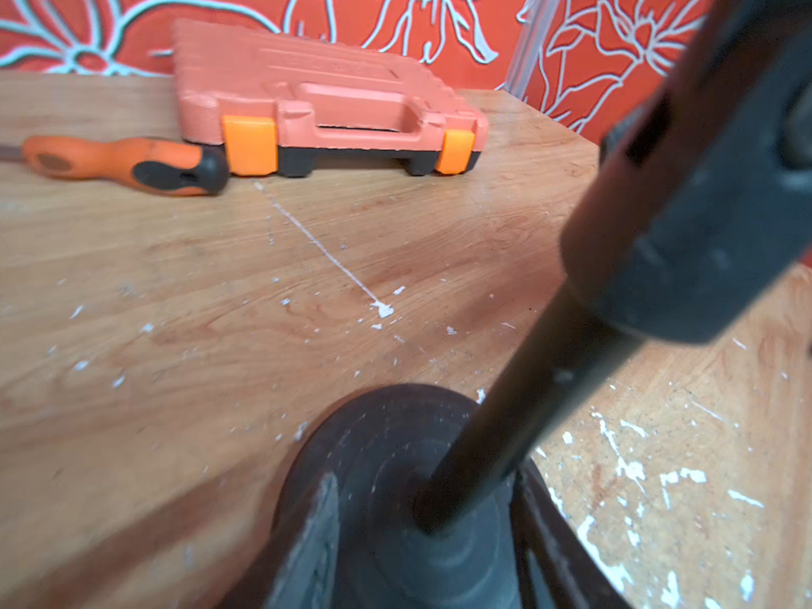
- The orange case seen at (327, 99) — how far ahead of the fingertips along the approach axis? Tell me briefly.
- Roughly 10.6 inches.
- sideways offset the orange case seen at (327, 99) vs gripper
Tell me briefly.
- Best guess: 3.2 inches left.
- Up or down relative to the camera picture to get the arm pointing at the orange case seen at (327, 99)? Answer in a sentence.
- That's a move up.
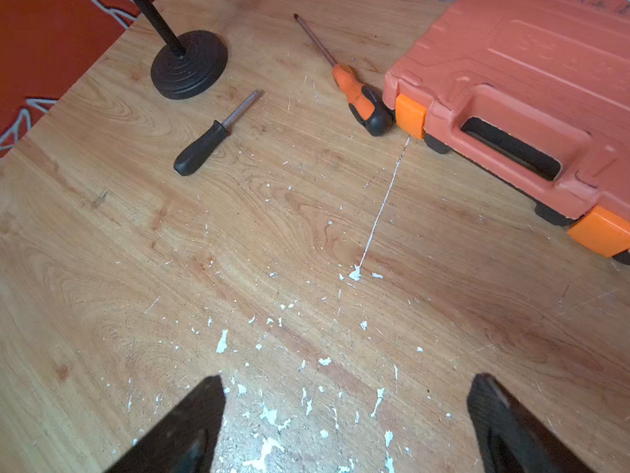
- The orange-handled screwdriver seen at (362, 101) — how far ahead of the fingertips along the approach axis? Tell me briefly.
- Roughly 10.7 inches.
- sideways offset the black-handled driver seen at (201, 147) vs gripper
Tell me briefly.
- Best guess: 7.3 inches left.
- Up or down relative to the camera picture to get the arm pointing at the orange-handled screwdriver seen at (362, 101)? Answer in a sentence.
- That's a move up.
